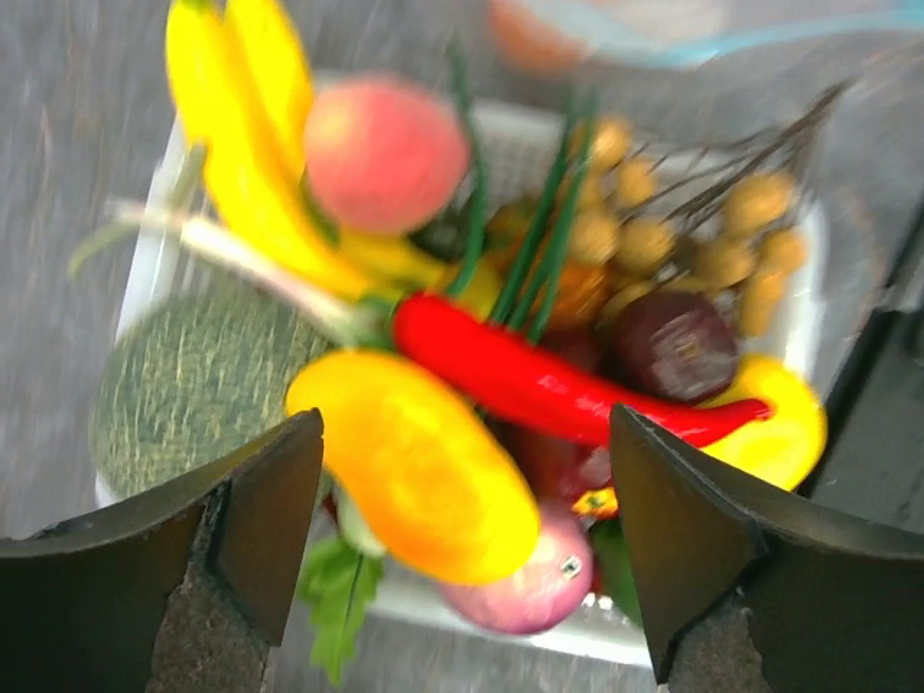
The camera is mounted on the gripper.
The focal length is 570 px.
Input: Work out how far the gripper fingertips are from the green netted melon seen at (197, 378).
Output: Approximately 12.9 cm.
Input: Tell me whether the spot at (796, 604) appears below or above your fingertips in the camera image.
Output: Below.
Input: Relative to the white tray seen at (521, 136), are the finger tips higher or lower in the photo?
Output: Lower.
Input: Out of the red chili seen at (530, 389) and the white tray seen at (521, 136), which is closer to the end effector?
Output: The red chili.
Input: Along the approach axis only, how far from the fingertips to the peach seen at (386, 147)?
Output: Approximately 13.8 cm.
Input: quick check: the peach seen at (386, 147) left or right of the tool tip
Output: Left.
